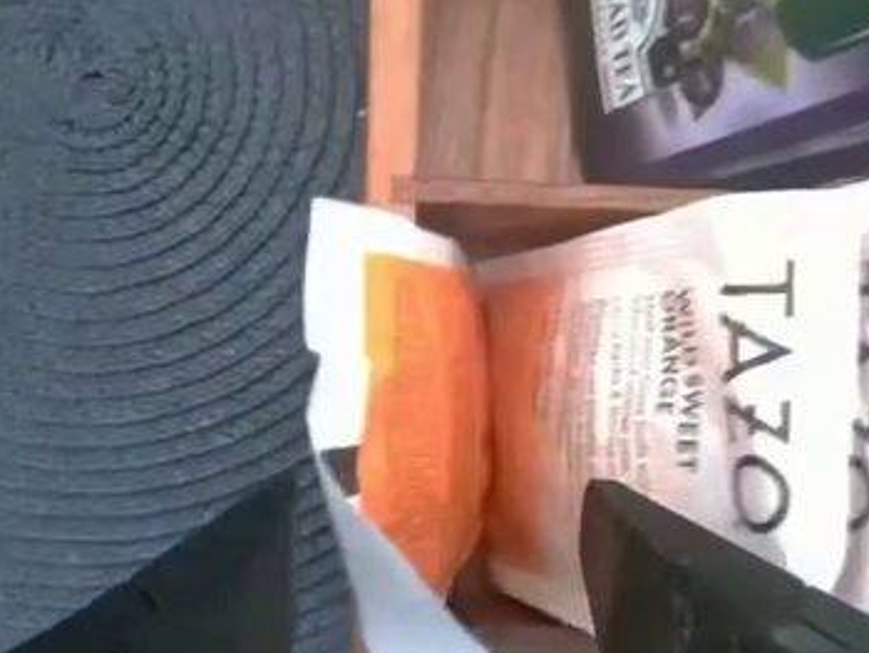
[request] The black sachets at 795,55 won't move. To reach it, does the white sachets at 696,428 go up or down in the image?
Options: down | up
[reply] up
[request] Would you say the gripper sits to the left of the black sachets at 795,55?
Options: Yes | No
[reply] Yes
[request] What direction should the gripper shift laterally to get closer to the white sachets at 696,428?
Options: right | left
[reply] right
